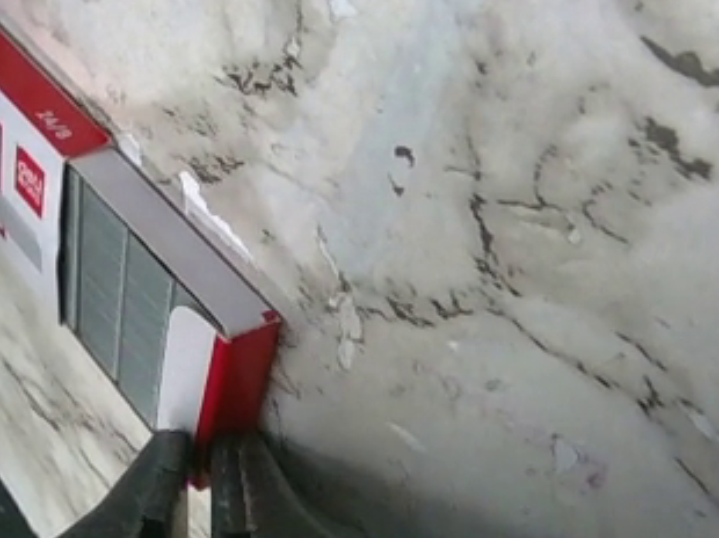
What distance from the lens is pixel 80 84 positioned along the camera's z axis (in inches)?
5.99

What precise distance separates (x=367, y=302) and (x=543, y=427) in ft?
0.089

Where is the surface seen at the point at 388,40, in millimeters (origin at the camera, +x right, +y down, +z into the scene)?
(3, -24, 98)

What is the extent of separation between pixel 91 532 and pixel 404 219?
4.9cm

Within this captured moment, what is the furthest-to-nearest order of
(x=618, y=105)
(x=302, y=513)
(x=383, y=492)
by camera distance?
(x=383, y=492)
(x=302, y=513)
(x=618, y=105)

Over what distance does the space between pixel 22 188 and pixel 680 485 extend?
119mm

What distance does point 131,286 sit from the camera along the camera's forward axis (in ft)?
0.463

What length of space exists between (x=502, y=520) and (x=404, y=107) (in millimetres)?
49

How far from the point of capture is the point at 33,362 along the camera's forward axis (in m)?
0.217

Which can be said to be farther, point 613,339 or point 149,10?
point 149,10

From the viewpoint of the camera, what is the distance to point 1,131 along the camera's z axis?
0.157m

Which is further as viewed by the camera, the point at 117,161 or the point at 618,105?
the point at 117,161

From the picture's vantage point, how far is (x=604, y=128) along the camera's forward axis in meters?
0.083

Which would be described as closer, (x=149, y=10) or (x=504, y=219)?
(x=504, y=219)

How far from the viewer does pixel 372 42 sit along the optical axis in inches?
3.94

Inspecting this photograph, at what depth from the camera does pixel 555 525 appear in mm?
103

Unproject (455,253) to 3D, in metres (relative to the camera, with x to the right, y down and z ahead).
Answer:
(0.010, -0.002, 0.101)

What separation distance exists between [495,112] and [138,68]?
0.066m

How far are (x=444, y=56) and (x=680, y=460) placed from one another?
0.045 meters

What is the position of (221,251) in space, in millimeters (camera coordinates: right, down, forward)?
(-21, -3, 136)

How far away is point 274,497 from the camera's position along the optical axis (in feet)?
0.354

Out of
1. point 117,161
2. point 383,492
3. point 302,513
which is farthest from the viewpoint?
point 117,161

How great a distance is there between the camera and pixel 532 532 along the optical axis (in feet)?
0.348
